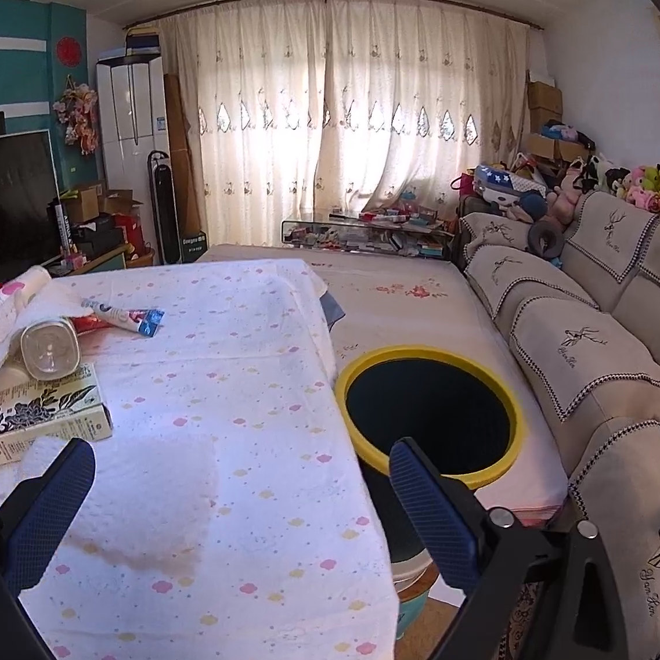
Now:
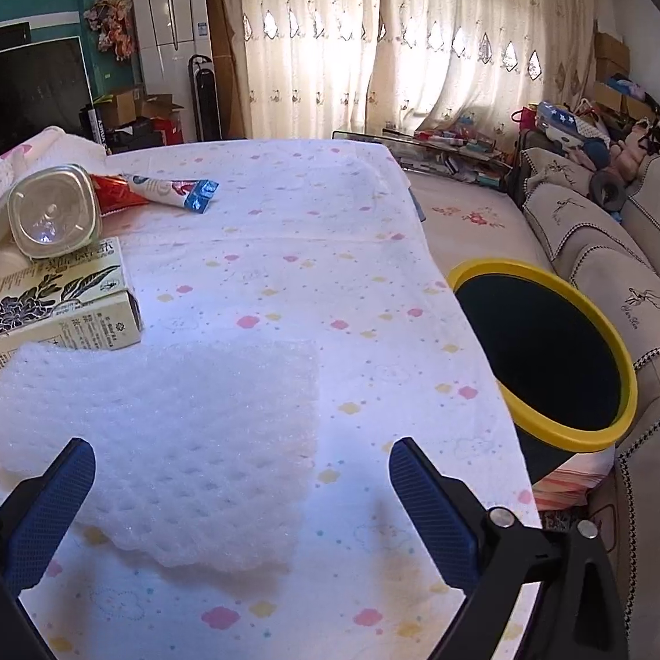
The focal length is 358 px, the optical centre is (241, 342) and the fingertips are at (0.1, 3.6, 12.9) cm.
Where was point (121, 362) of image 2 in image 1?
[101, 449]
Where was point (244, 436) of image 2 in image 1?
[174, 488]
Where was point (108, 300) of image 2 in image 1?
[90, 410]
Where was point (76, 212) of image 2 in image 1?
[67, 351]
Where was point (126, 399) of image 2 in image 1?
[105, 470]
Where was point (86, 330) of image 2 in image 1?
[77, 428]
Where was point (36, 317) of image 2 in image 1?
[43, 419]
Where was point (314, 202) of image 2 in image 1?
[236, 323]
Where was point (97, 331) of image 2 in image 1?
[84, 429]
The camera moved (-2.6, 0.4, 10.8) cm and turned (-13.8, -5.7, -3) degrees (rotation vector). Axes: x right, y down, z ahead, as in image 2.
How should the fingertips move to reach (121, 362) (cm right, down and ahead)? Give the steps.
In image 1: (101, 449)
Lens distortion: too large to triangulate
Depth by eye ≈ 16.7 cm
Right of the camera ≈ -5.8 cm
Down from the camera ≈ 1.0 cm
From the fingertips = (right, down, depth) − fingertips = (-5.8, 1.0, 16.7) − (0.1, 3.6, 12.9) = (-5.9, -2.6, 3.8) cm
Between the fingers? no
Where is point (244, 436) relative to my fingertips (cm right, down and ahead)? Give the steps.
In image 1: (174, 488)
Lens distortion: too large to triangulate
Depth by eye ≈ 14.0 cm
Right of the camera = (x − centre x) × depth / focal length = (244 − 241) × 14.0 / 358 = 0.1 cm
Down from the camera = (y − centre y) × depth / focal length = (436 − 342) × 14.0 / 358 = 3.7 cm
From the fingertips = (right, down, depth) − fingertips = (0.1, 3.7, 14.0) − (0.1, 3.6, 12.9) = (0.0, 0.1, 1.1) cm
Between the fingers? maybe
